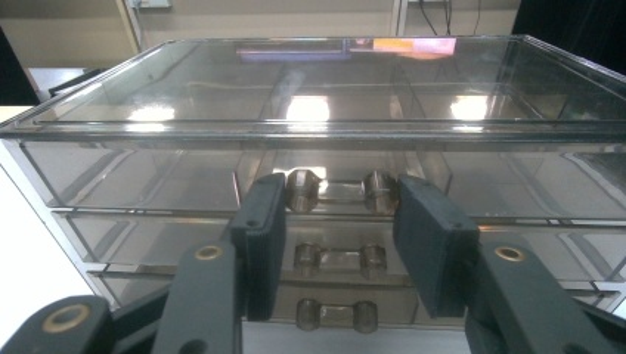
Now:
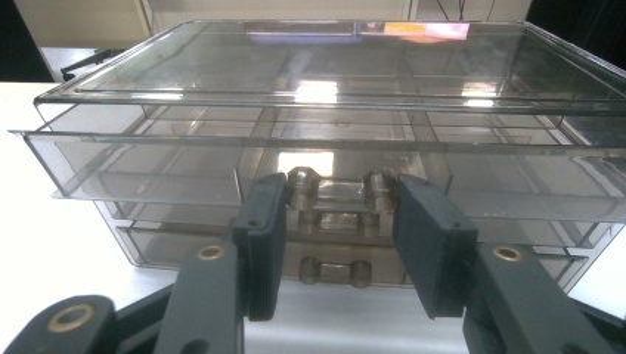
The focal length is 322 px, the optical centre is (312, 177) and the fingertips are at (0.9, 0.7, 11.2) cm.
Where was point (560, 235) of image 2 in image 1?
[584, 266]
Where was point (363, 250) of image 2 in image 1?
[367, 290]
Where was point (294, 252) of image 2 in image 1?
[290, 294]
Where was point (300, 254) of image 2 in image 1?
[297, 296]
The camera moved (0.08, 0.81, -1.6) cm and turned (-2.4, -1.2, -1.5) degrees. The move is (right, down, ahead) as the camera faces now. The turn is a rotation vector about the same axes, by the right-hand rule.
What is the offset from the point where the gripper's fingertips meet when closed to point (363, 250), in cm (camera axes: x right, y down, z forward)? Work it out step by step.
Match in image 1: (367, 290)
Lens distortion: small
Without the rotation = (367, 290) rotated by (2.4, 1.2, 1.5) degrees = (370, 277)
Shift in y = 277 - 250 = 27 px
Pixels from centre = 277 - 177 = 100 px
Depth = (focal length * move down - pixels from centre * move ahead) / shift = (322 * 0.81 - 100 * (-1.6)) / 27 = (260.82 - (-160)) / 27 = 420.82 / 27 = 15.6 cm
Right of the camera = (x - centre x) * depth / focal length = (363 - 312) * 15.6 / 322 = 2.5 cm
Down from the camera = (y - centre y) * depth / focal length = (250 - 177) * 15.6 / 322 = 3.5 cm
Offset = (right, down, depth) - fingertips = (2.5, 3.5, 15.6) - (0.9, 0.7, 11.2) = (1.6, 2.8, 4.4) cm
If I closed now, would that point be between the fingertips? no
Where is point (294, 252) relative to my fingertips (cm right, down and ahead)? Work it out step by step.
Match in image 1: (290, 294)
Lens distortion: small
Without the rotation = (290, 294) rotated by (2.4, 1.2, 1.5) degrees = (294, 278)
Shift in y = 278 - 252 = 26 px
Pixels from centre = 278 - 177 = 101 px
Depth = (focal length * move down - pixels from centre * move ahead) / shift = (322 * 0.81 - 101 * (-1.6)) / 26 = (260.82 - (-161.6)) / 26 = 422.42 / 26 = 16.2 cm
Right of the camera = (x - centre x) * depth / focal length = (294 - 312) * 16.2 / 322 = -0.9 cm
Down from the camera = (y - centre y) * depth / focal length = (252 - 177) * 16.2 / 322 = 3.8 cm
Offset = (right, down, depth) - fingertips = (-0.9, 3.8, 16.2) - (0.9, 0.7, 11.2) = (-1.8, 3.1, 5.0) cm
If I closed now, would that point be between the fingertips? no
